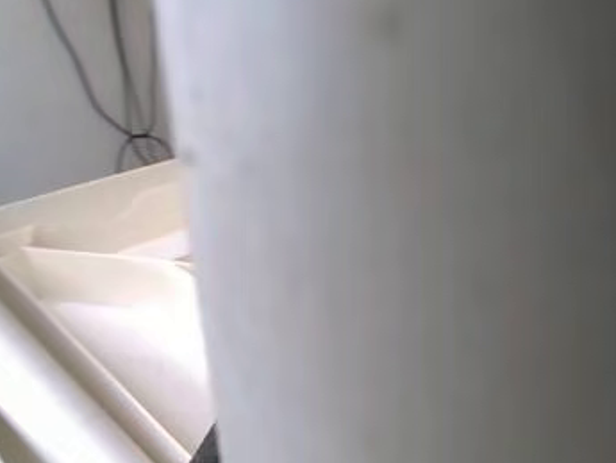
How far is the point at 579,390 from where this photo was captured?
0.049 meters

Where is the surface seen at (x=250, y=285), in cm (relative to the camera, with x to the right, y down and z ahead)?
(-0.4, 0.4, 5.9)

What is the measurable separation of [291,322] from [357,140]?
0.60 inches

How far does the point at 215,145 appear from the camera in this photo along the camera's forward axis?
0.200ft

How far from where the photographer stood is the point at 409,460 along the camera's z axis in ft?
0.172

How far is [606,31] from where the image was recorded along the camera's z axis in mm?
43

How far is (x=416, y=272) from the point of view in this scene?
5.0 centimetres

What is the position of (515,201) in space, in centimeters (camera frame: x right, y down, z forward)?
(1.4, -0.2, 4.6)

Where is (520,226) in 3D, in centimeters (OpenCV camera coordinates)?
(1.4, 0.0, 4.7)

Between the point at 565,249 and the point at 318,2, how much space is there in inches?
0.91

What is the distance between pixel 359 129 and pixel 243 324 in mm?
20

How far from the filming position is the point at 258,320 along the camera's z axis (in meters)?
0.059

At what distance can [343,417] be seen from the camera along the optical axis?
0.176ft

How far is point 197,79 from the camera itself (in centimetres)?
6.0

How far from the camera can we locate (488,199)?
1.84 inches
